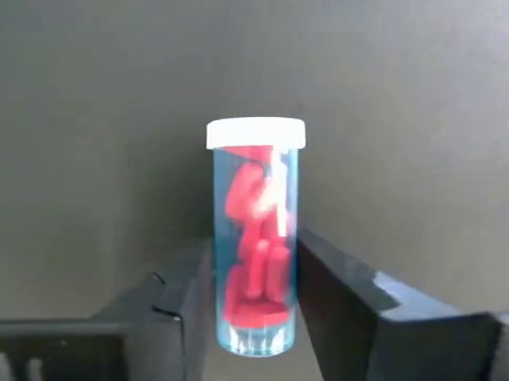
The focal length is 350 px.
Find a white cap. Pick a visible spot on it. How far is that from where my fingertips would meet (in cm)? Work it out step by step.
Where the fingertips would meet: at (261, 248), depth ≈ 10.9 cm
White cap: at (236, 131), depth ≈ 8.7 cm
Ahead = object depth - fingertip depth = 8.7 - 10.9 = -2.2 cm
Right of the fingertips ≈ -0.8 cm
Down from the fingertips ≈ -3.3 cm
Distance = sqrt(ahead^2 + right^2 + down^2) = sqrt((-2.2)^2 + (-0.8)^2 + (-3.3)^2) = 4.0 cm
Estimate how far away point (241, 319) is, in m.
0.092
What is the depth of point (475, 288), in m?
0.118
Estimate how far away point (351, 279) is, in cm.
7.1
